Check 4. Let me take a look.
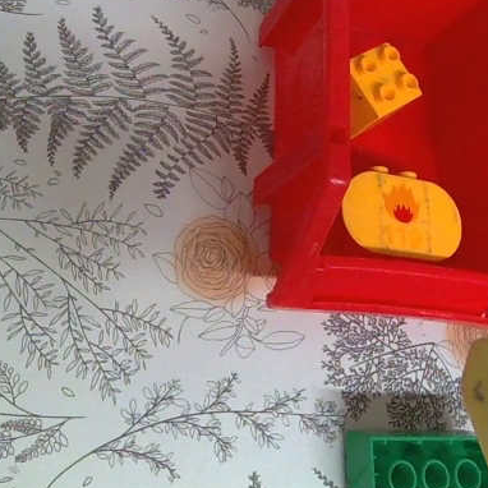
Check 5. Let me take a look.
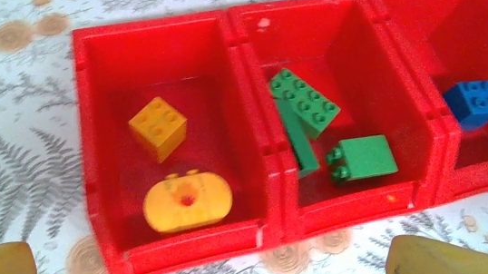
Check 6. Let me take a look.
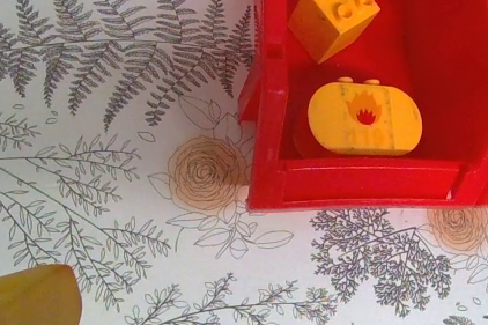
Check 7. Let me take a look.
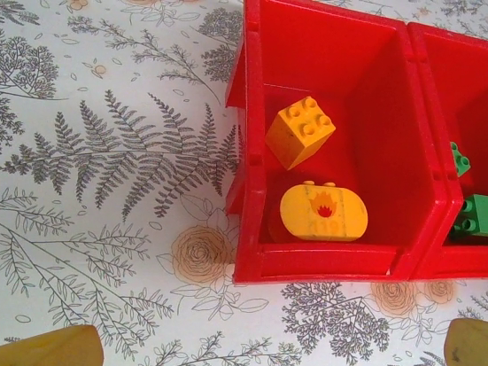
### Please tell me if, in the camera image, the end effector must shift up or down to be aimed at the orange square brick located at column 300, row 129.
Up.

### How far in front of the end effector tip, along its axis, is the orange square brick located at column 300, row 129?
Around 169 mm.

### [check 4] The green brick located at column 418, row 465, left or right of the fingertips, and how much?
88 mm right.

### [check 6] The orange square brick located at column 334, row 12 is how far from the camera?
Around 238 mm.

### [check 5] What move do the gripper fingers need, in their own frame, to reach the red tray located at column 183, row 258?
16 mm left, 112 mm down, 107 mm forward.

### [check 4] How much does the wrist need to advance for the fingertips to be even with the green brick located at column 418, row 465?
Around 67 mm.

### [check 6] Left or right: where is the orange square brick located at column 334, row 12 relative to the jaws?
Right.

